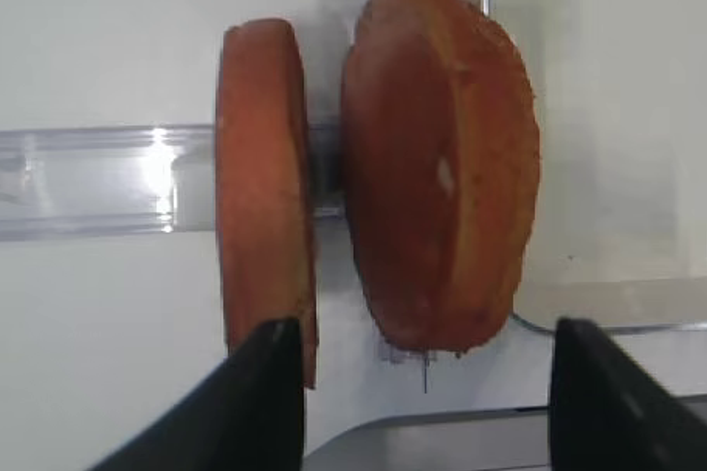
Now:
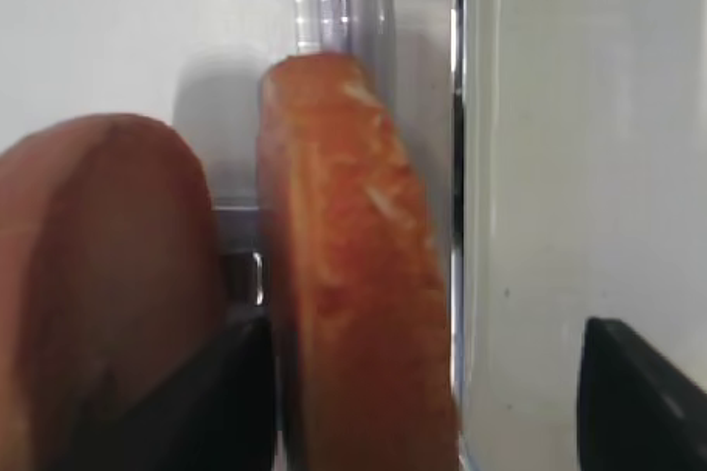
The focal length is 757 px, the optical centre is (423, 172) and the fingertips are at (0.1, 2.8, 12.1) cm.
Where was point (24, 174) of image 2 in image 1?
[257, 34]
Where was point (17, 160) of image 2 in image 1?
[250, 27]
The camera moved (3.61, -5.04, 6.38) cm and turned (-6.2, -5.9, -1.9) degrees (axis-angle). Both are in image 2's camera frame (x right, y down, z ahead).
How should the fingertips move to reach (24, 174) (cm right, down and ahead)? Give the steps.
In image 1: (257, 34)
Lens distortion: small
With the camera's turn undone = (257, 34) rotated by (6.2, 5.9, 1.9) degrees = (340, -54)
Disparity in x = 340 - 24 = 316 px
Pixels from centre = 340 - 423 = -83 px
Depth = (focal length · move right - pixels from centre · move ahead) / disparity = (757 · 3.61 - (-83) · 6.38) / 316 = (2732.77 - (-529.54)) / 316 = 3262.31 / 316 = 10.3 cm
Right of the camera = (x - centre x) · depth / focal length = (24 - 423) · 10.3 / 757 = -5.4 cm
Down from the camera = (y - centre y) · depth / focal length = (174 - 172) · 10.3 / 757 = 0.0 cm
From the fingertips = (right, down, depth) - fingertips = (-5.4, 0.0, 10.3) - (0.1, 2.8, 12.1) = (-5.5, -2.8, -1.8) cm
Is that point where the fingertips would close? no
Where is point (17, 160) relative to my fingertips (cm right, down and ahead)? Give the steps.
In image 1: (250, 27)
Lens distortion: small
With the camera's turn undone = (250, 27) rotated by (6.2, 5.9, 1.9) degrees = (333, -61)
Disparity in x = 333 - 17 = 316 px
Pixels from centre = 333 - 423 = -90 px
Depth = (focal length · move right - pixels from centre · move ahead) / disparity = (757 · 3.61 - (-90) · 6.38) / 316 = (2732.77 - (-574.2)) / 316 = 3306.97 / 316 = 10.5 cm
Right of the camera = (x - centre x) · depth / focal length = (17 - 423) · 10.5 / 757 = -5.6 cm
Down from the camera = (y - centre y) · depth / focal length = (160 - 172) · 10.5 / 757 = -0.2 cm
From the fingertips = (right, down, depth) - fingertips = (-5.6, -0.2, 10.5) - (0.1, 2.8, 12.1) = (-5.7, -3.0, -1.6) cm
Is that point where the fingertips would close? no
